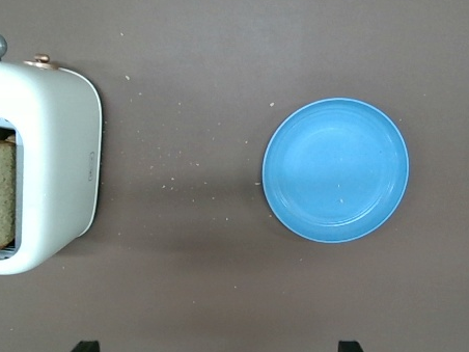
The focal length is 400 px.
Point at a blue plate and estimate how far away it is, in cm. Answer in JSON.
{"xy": [336, 160], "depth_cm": 55.8}
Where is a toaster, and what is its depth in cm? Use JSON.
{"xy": [36, 101], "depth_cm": 38.9}
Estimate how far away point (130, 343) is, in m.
0.63
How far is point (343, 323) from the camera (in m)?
0.62
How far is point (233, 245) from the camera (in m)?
0.59
